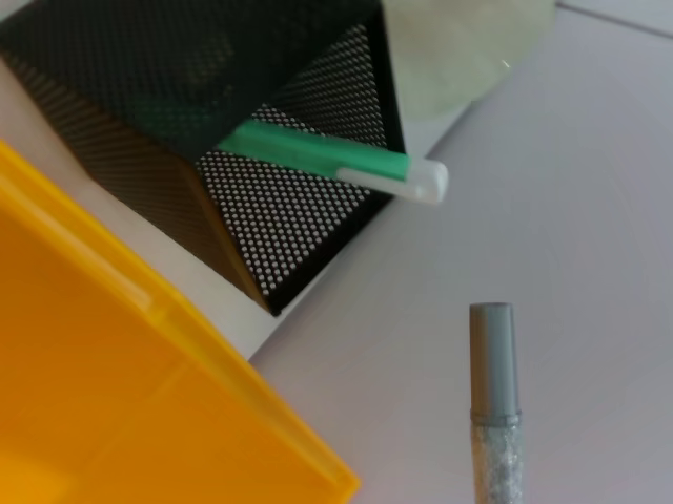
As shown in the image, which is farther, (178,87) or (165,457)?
(165,457)

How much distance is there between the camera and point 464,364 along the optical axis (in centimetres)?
36.6

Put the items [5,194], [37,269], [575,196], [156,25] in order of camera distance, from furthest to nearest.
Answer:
1. [575,196]
2. [37,269]
3. [156,25]
4. [5,194]

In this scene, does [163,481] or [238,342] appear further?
[238,342]

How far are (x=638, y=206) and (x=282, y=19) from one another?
11.31 inches

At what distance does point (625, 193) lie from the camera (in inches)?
15.40

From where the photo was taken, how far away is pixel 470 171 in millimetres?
435

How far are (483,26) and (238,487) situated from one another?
0.904 feet

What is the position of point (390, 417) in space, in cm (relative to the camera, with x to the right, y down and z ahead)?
(2.7, 9.4, 36.5)

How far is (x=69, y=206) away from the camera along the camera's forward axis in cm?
15.0

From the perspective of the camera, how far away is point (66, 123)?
21.0 cm

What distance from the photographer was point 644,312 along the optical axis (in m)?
0.351

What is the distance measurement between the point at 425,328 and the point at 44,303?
21.2 cm

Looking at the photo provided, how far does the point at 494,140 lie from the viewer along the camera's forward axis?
44.2 cm

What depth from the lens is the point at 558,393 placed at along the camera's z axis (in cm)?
34.2

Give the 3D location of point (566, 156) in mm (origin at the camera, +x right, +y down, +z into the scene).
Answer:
(145, -63, 418)

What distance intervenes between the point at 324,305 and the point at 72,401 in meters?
0.167

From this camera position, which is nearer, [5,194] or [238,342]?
[5,194]

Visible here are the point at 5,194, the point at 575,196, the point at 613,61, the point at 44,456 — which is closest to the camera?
the point at 5,194

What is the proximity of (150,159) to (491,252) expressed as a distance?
0.891ft

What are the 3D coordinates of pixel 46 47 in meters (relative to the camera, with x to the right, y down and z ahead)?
(-0.089, -0.062, 0.192)

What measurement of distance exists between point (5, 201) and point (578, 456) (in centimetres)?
28.5

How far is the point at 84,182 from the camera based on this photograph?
256 mm
